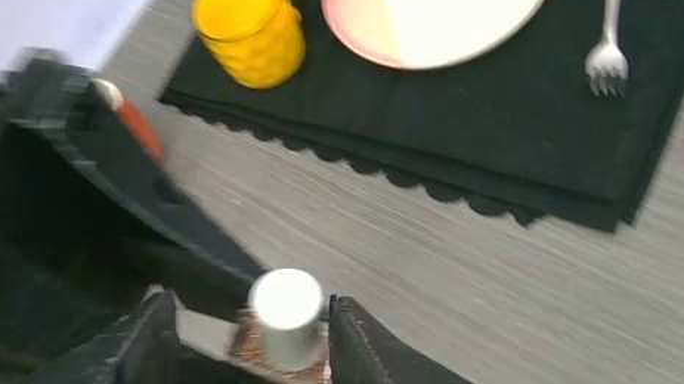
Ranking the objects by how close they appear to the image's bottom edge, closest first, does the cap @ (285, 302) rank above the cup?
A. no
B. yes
B. yes

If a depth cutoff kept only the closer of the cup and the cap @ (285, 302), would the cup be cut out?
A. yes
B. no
A. yes

